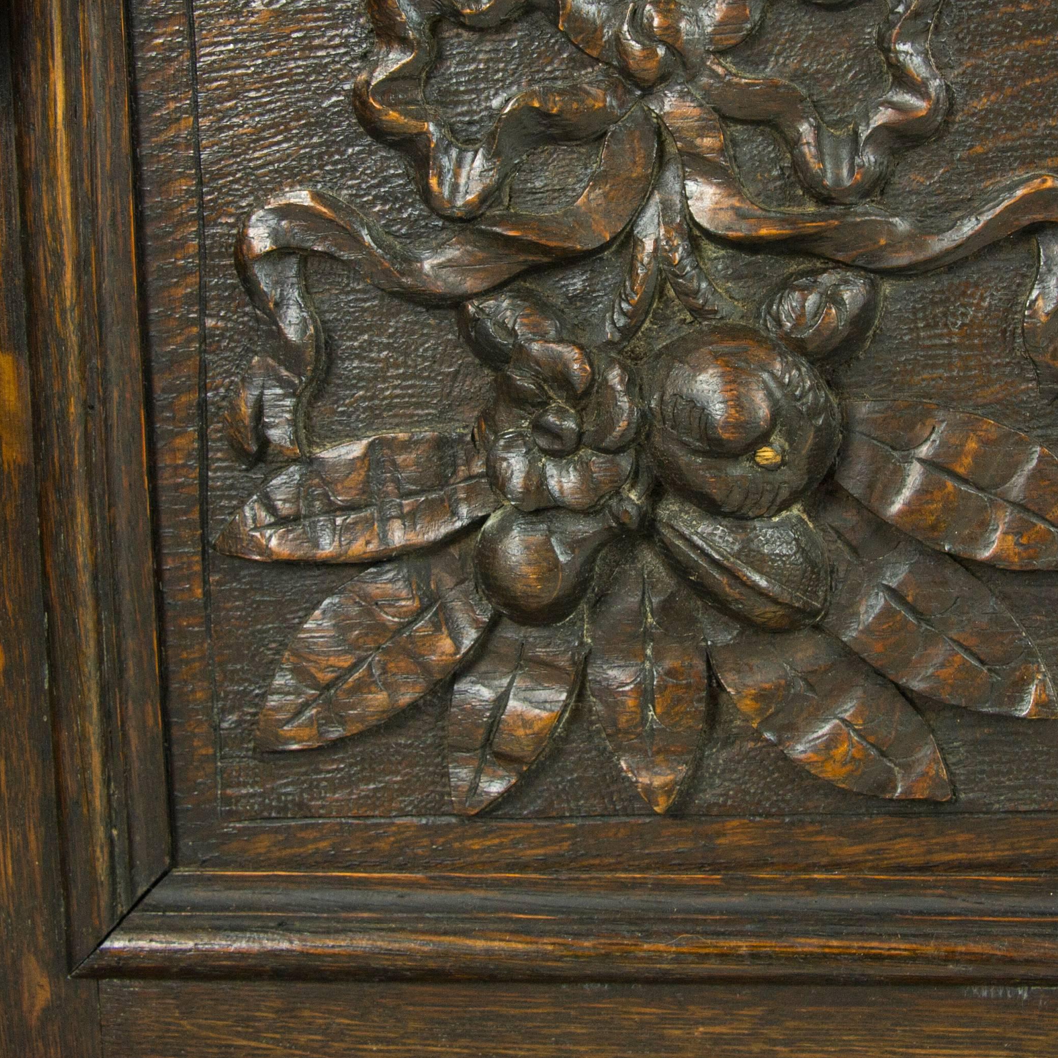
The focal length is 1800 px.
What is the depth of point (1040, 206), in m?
0.489
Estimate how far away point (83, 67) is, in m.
0.489
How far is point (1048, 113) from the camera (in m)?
0.491
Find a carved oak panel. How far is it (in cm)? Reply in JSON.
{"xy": [646, 373], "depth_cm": 49.1}
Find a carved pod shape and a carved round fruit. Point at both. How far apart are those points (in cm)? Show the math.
Carved pod shape: pixel (750, 562), depth ≈ 49.1 cm
Carved round fruit: pixel (739, 421), depth ≈ 47.4 cm
Gap across the image ≈ 4.0 cm
Depth gap = 49.1 − 47.4 = 1.7 cm
Distance = √(gap across the image² + depth gap²) = √(4.0² + 1.7²) = 4.3 cm
